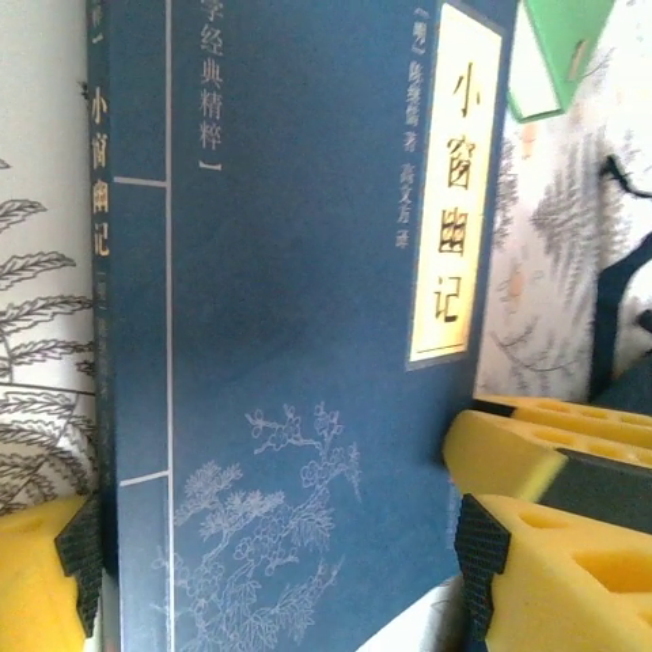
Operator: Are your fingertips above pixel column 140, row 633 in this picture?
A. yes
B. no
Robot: A. yes
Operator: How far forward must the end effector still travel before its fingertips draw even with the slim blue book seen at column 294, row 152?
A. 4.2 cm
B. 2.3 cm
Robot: A. 4.2 cm
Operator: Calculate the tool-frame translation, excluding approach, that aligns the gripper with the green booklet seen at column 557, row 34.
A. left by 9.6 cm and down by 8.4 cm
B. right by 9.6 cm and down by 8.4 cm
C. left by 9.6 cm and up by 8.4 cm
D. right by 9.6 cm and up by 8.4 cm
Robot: D. right by 9.6 cm and up by 8.4 cm
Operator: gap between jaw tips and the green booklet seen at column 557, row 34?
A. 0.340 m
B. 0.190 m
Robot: B. 0.190 m
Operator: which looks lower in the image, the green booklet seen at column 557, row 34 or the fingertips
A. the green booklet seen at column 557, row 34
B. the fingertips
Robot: B. the fingertips
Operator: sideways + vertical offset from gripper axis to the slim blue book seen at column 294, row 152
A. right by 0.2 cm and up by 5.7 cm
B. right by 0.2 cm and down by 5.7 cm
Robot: A. right by 0.2 cm and up by 5.7 cm
